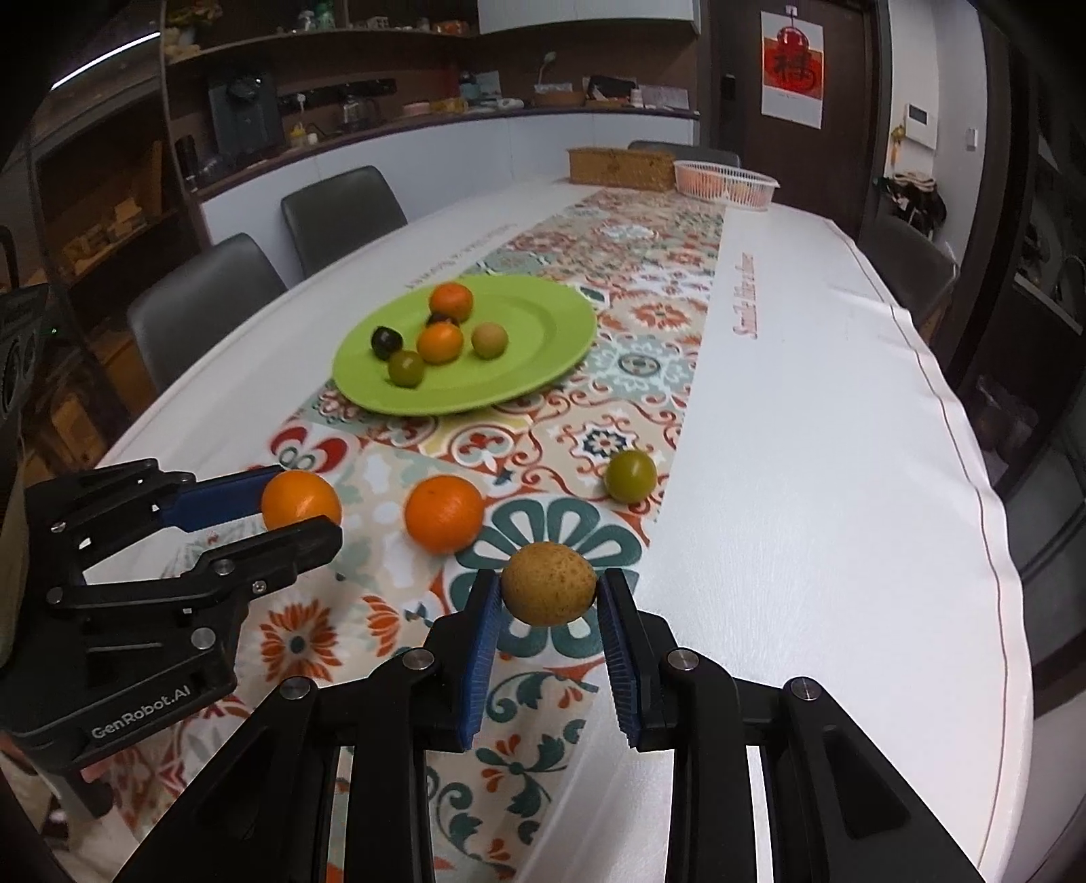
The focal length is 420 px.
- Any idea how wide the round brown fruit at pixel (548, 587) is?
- Edge to edge, the round brown fruit at pixel (548, 587) spans 2.6 centimetres.
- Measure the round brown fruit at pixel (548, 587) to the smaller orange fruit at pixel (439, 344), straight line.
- The Euclidean distance from the round brown fruit at pixel (548, 587) to the smaller orange fruit at pixel (439, 344) measures 24.2 centimetres.
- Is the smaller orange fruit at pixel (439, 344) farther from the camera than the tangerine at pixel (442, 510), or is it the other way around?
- Of the two, the smaller orange fruit at pixel (439, 344) and the tangerine at pixel (442, 510), the farther is the smaller orange fruit.
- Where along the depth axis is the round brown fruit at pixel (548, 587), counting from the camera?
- In this image, the depth of the round brown fruit at pixel (548, 587) is roughly 10.9 centimetres.
